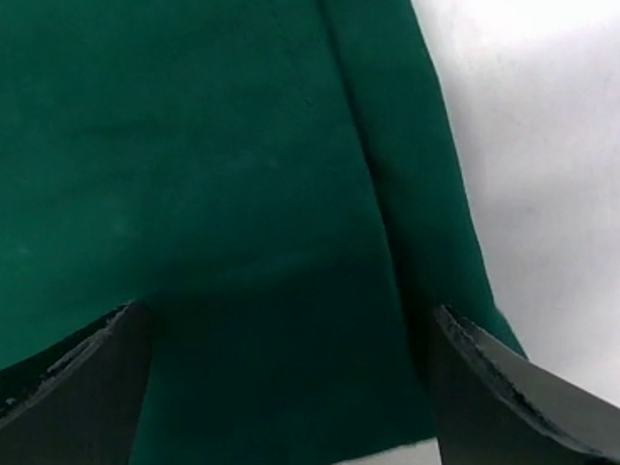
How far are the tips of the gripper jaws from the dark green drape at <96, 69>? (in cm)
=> Around 6.9 centimeters, I'd say.
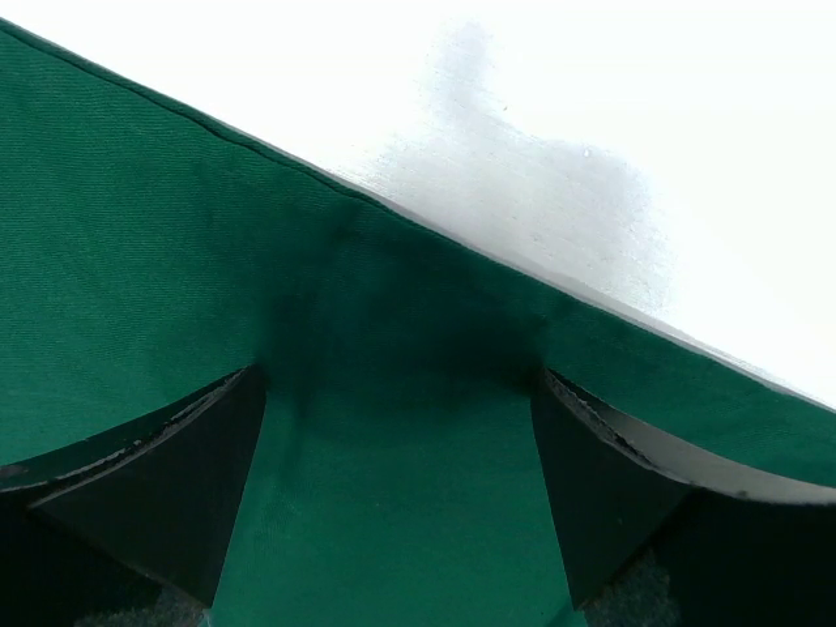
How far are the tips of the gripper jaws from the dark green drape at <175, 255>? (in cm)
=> Around 6.9 centimeters, I'd say.
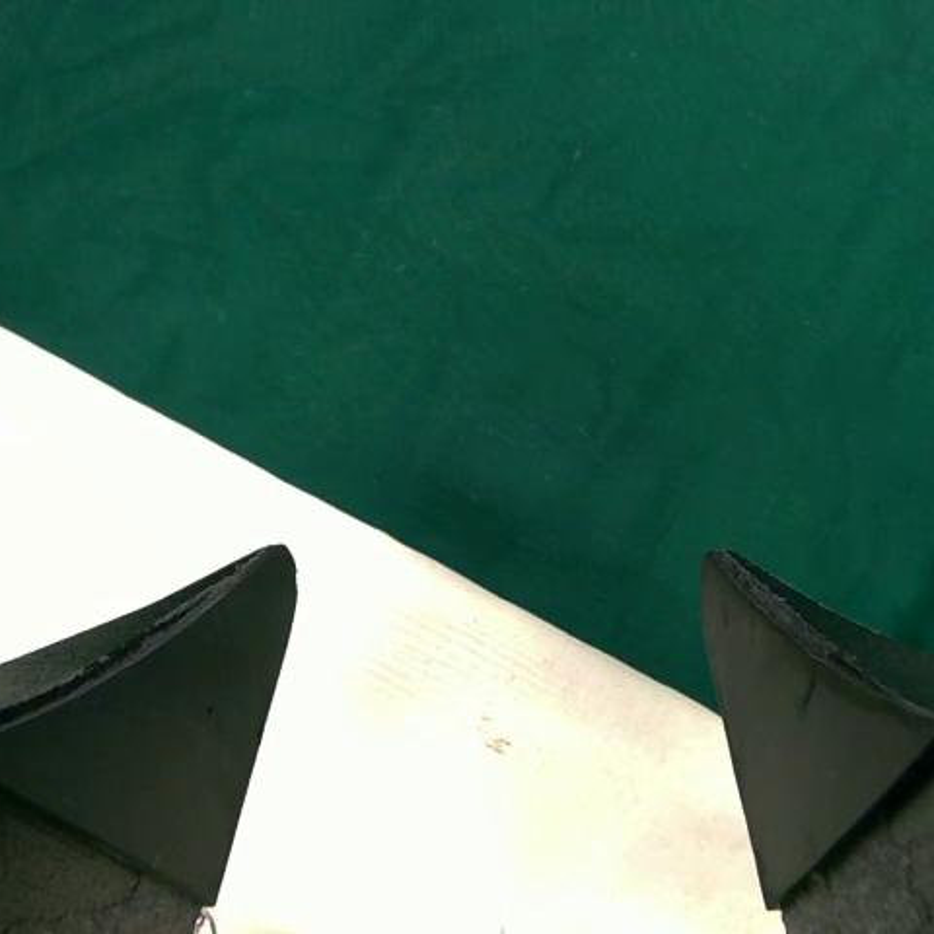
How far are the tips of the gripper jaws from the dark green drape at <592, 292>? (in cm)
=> Around 17.6 centimeters, I'd say.
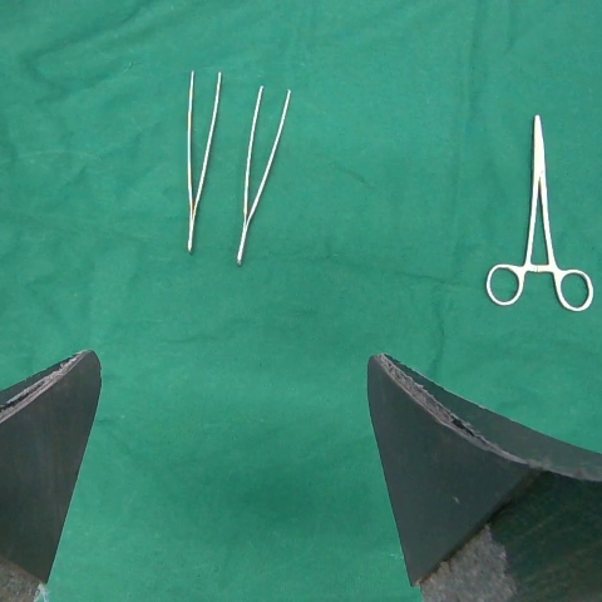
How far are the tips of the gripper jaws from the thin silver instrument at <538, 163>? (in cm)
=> Around 30.9 centimeters, I'd say.
